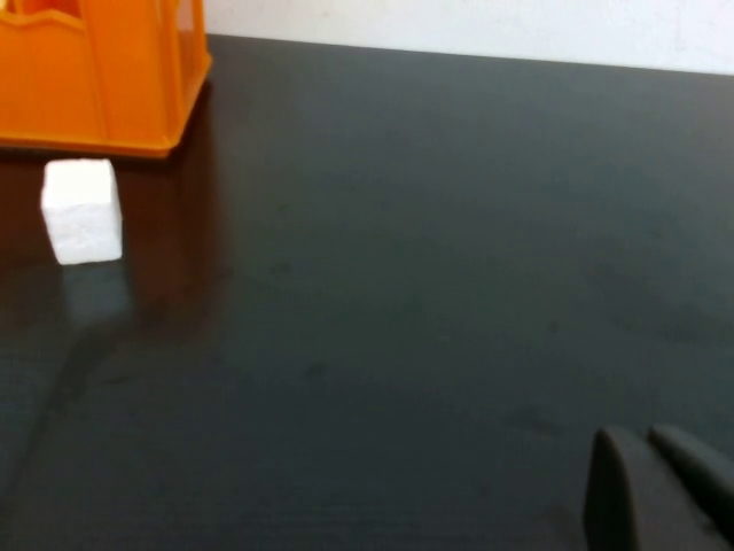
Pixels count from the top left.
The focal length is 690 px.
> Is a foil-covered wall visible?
No
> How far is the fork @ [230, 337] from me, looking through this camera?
I don't see the fork anywhere in the frame.
